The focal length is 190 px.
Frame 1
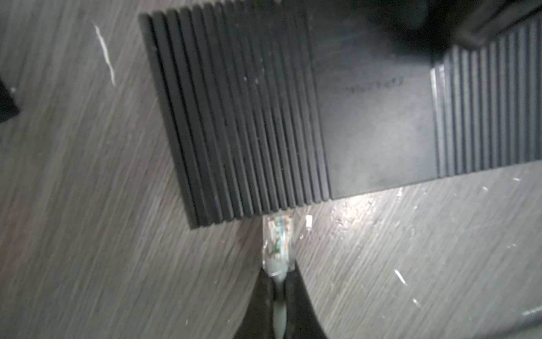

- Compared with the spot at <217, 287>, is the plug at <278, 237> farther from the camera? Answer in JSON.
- {"answer": false}
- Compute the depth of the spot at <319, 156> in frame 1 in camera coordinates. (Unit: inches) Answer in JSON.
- {"answer_in": 2.6}
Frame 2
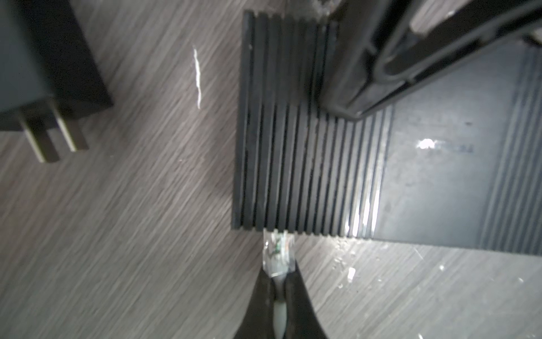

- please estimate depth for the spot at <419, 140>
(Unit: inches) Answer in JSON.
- {"answer_in": 2.6}
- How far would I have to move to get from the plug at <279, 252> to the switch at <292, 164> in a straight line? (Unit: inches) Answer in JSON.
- {"answer_in": 1.4}
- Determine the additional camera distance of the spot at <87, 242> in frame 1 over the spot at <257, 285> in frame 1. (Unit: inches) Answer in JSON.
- {"answer_in": 0.8}
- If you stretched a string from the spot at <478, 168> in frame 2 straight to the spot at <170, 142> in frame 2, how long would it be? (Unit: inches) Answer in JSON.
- {"answer_in": 4.9}
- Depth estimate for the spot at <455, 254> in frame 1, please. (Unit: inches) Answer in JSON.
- {"answer_in": 3.9}
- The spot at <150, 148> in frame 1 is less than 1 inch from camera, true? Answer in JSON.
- {"answer": false}
